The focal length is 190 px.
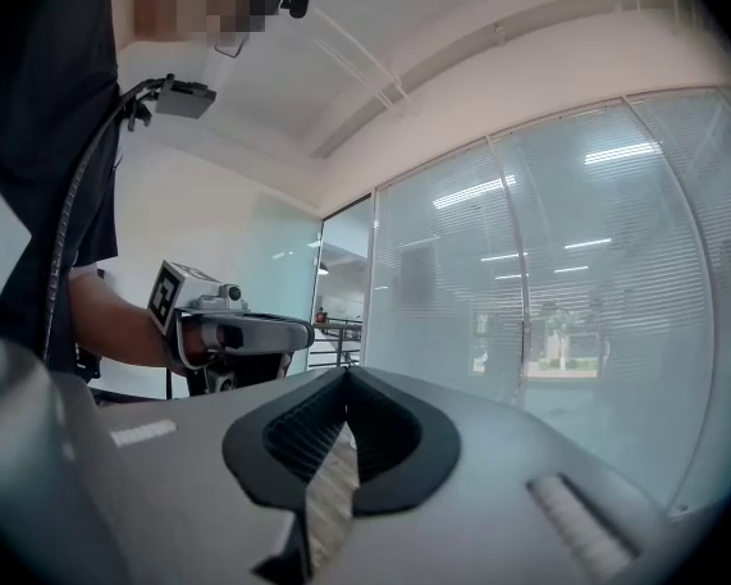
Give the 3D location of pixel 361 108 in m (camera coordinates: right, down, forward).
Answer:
(-0.008, -2.078, 1.634)

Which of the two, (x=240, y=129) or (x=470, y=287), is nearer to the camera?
(x=470, y=287)

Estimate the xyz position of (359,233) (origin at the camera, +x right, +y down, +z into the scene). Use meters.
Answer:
(-0.060, -0.577, 1.833)

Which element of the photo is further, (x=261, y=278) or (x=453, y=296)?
(x=261, y=278)

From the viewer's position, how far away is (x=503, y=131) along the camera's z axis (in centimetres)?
86.3

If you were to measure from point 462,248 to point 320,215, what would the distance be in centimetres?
180.7

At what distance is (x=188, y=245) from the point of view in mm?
1271

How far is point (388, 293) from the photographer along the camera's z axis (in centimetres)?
142.6

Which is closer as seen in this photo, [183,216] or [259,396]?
[259,396]

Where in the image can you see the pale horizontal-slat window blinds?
(558, 286)

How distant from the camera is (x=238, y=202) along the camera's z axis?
62.19 inches

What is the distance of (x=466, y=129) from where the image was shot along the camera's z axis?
3.424ft

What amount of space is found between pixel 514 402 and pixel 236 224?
2446mm

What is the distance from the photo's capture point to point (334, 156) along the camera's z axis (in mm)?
2312

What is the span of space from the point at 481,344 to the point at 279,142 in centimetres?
294.3

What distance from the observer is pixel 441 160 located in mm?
1213

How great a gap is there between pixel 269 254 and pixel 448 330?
68.72 inches

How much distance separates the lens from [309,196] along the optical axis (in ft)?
7.214
